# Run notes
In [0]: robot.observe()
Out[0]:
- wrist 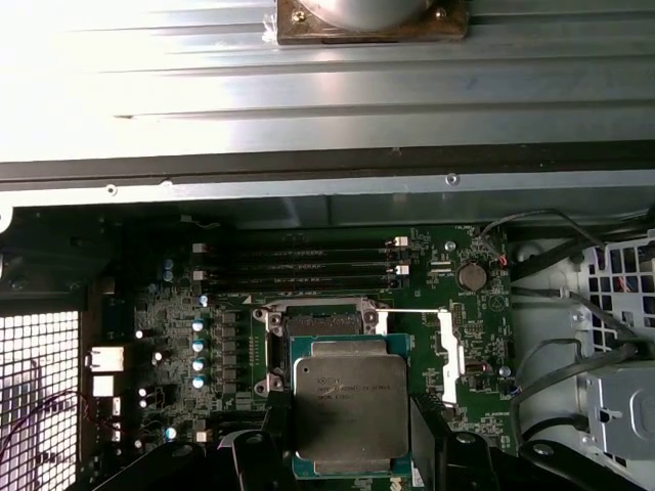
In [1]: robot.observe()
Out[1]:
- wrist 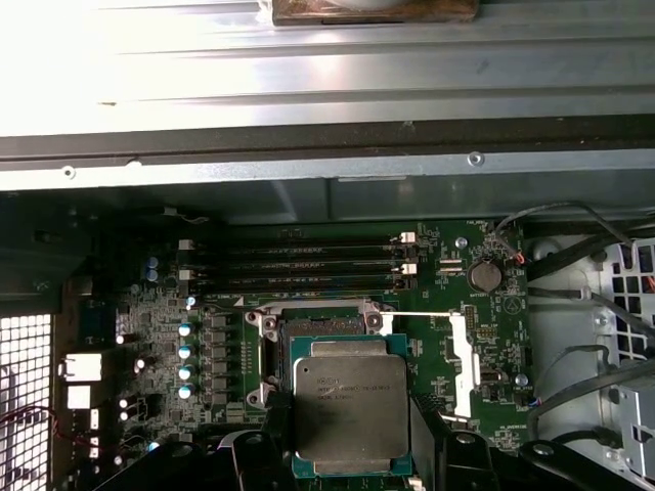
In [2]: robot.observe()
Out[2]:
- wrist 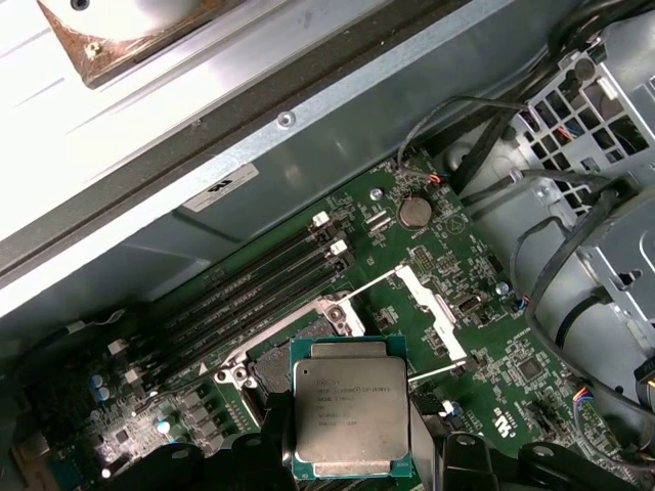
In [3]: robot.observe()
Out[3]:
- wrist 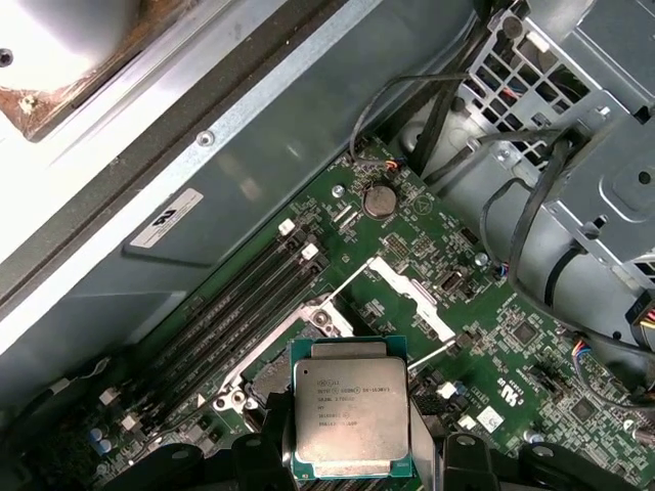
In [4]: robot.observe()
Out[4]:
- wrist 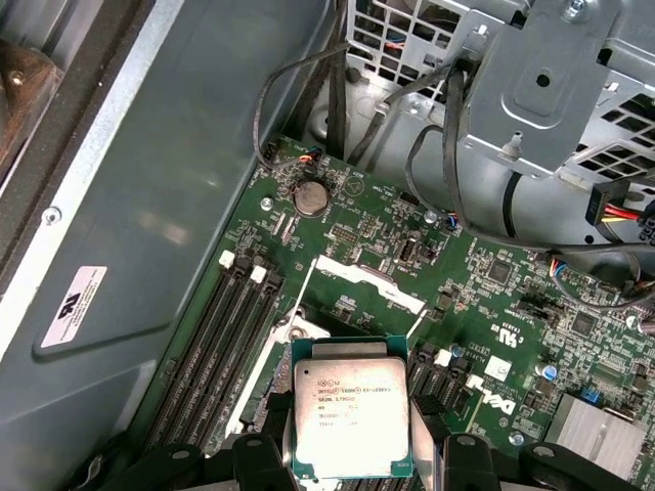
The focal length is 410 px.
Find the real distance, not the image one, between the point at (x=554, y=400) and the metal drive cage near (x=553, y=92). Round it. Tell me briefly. 18 cm or so.
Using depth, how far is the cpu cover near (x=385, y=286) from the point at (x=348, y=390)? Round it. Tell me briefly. About 10 cm apart.
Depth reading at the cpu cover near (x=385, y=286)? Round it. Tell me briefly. Close to 25 cm.
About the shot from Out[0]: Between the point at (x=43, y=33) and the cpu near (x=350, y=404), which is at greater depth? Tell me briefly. The point at (x=43, y=33) is farther.
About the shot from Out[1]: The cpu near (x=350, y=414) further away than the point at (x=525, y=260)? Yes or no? no
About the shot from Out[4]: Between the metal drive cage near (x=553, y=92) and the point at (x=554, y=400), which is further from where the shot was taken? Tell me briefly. The point at (x=554, y=400), it's more distant.
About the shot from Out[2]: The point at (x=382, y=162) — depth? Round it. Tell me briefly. Around 26 cm.
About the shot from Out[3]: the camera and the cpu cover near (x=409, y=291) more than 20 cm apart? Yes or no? yes
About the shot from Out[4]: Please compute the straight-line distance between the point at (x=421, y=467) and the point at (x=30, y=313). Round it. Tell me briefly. roughly 13 cm
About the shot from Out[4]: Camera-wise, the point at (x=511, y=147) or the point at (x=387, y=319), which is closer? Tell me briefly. The point at (x=511, y=147).
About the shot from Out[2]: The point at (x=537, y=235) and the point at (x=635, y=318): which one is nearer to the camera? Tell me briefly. The nearer one is the point at (x=635, y=318).
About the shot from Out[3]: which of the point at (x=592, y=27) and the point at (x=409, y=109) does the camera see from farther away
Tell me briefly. The more distant is the point at (x=409, y=109).
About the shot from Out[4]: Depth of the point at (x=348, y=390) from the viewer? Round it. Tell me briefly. It's roughly 15 cm from the lens.
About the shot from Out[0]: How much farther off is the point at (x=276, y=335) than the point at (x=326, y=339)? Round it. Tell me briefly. 14 cm, approximately.
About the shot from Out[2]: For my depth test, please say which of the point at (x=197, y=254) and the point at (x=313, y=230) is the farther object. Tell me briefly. The point at (x=313, y=230) is further away.
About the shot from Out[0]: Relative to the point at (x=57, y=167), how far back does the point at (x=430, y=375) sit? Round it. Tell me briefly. Estimated 14 cm.
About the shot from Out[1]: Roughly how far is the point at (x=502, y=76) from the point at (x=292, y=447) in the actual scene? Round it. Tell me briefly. 30 cm or so.
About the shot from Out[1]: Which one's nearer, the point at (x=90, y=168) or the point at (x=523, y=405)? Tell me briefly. The point at (x=90, y=168) is nearer.
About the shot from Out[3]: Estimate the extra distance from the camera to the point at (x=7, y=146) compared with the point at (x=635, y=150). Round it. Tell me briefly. By about 11 cm.
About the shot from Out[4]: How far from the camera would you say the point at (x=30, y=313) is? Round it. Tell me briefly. It's 12 cm away.
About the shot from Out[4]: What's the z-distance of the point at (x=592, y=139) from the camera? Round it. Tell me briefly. It's 22 cm away.
